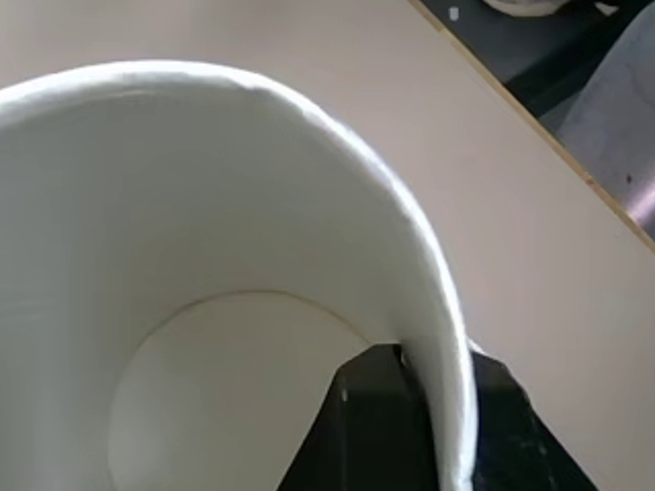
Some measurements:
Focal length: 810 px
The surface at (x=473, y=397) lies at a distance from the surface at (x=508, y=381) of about 0.007 meters.
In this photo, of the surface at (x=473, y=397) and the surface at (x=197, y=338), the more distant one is the surface at (x=197, y=338).
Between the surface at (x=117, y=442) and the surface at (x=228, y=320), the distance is 0.026 meters.
